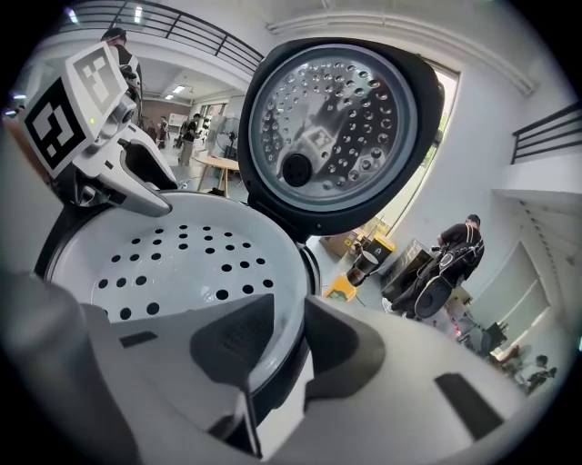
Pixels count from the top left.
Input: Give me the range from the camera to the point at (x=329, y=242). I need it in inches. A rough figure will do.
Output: Around 83 in.
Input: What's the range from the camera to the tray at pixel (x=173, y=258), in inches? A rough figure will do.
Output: Its depth is about 5 in.
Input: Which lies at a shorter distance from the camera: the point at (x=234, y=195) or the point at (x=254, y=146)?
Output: The point at (x=254, y=146) is closest.
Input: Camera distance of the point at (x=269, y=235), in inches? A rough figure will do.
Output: About 6 in from the camera.
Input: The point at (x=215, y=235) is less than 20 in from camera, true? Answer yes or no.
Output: Yes.
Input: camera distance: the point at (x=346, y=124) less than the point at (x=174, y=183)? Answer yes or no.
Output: Yes.
